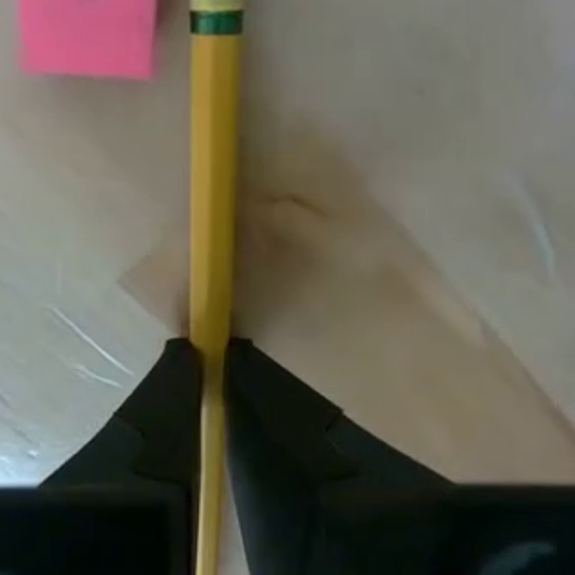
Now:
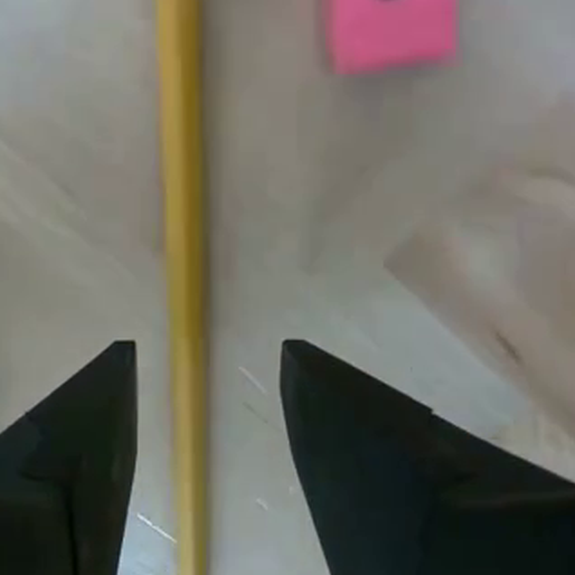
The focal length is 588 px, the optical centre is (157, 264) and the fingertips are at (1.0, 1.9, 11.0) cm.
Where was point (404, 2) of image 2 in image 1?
[97, 3]
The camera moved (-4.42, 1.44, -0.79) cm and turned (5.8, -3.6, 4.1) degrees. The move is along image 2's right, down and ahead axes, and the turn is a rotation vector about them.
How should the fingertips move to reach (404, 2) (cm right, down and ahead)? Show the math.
Same point in image 1: (97, 3)
Lens distortion: small
With the camera's turn undone = (97, 3) rotated by (-5.8, 3.6, -4.1) degrees = (120, 76)
Disparity in x = 120 − 404 = -284 px
Pixels from centre = 120 − 157 = -37 px
Depth = (focal length × move right − pixels from centre × move ahead) ÷ disparity = (588 × (-4.42) − (-37) × (-0.79)) ÷ (-284) = (-2598.96 − 29.23) ÷ (-284) = -2628.19 ÷ (-284) = 9.3 cm
Right of the camera = (x − centre x) × depth ÷ focal length = (404 − 157) × 9.3 ÷ 588 = 3.9 cm
Down from the camera = (y − centre y) × depth ÷ focal length = (2 − 264) × 9.3 ÷ 588 = -4.1 cm
From the fingertips = (right, down, depth) − fingertips = (3.9, -4.1, 9.3) − (1.0, 1.9, 11.0) = (2.9, -6.0, -1.7) cm
Between the fingers? no
